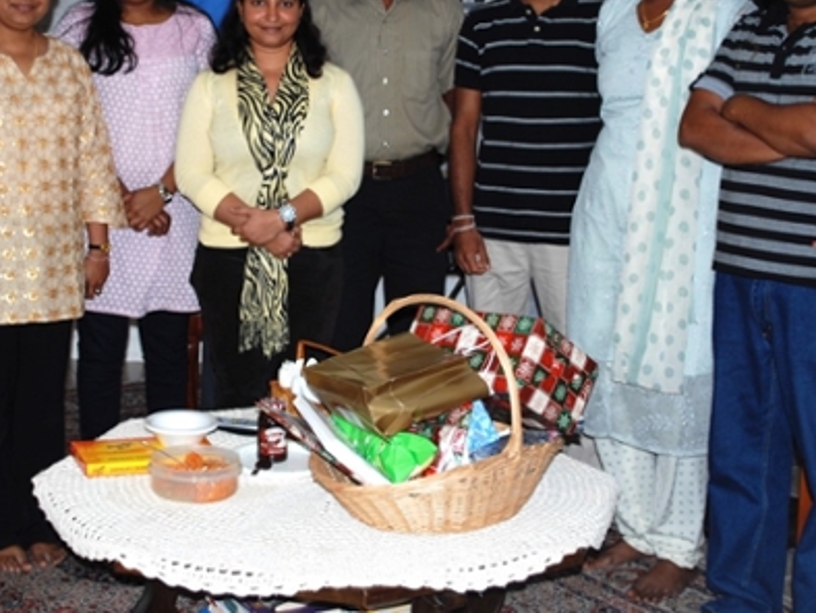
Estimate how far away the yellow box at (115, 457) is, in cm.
229.2
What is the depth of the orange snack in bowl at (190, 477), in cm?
217.0
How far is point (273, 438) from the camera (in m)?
2.32
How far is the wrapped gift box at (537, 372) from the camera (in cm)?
228.7
